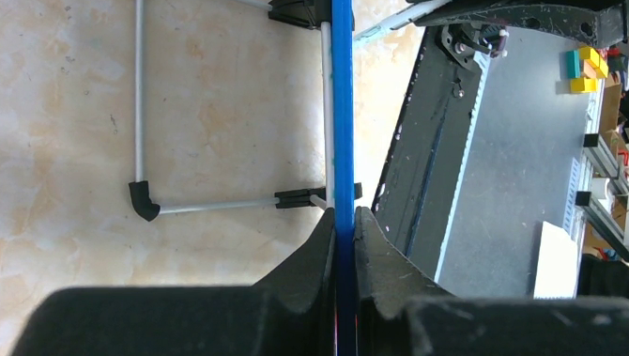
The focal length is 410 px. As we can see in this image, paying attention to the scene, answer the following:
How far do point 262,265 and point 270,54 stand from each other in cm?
16.3

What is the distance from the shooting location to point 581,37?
0.189 m

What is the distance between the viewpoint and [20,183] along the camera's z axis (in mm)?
223

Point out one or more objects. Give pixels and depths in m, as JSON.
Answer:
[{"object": "blue strip", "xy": [342, 80], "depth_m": 0.114}]

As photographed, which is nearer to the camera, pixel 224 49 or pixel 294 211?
pixel 224 49

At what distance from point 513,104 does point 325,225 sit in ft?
1.777

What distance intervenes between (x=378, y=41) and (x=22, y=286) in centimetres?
33.5

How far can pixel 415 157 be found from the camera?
43.0 cm

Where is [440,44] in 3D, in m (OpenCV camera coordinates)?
(0.145, -0.153, 0.449)

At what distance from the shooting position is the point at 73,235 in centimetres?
23.9

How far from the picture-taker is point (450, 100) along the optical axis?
46.7 cm

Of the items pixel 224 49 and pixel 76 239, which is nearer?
pixel 76 239

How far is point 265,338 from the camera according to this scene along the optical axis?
0.032 metres

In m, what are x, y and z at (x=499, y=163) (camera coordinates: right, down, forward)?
(0.258, -0.019, 0.544)

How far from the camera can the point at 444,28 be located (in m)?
0.448

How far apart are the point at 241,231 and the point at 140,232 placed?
7.0cm

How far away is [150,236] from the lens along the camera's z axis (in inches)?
10.44
